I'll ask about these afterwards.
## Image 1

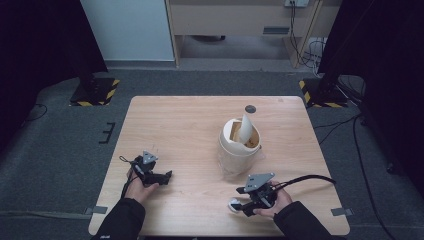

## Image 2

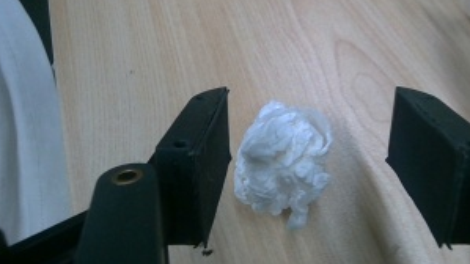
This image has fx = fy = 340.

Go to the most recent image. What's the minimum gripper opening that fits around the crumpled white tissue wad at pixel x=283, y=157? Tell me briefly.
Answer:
For the crumpled white tissue wad at pixel x=283, y=157, the width is 3.4 centimeters.
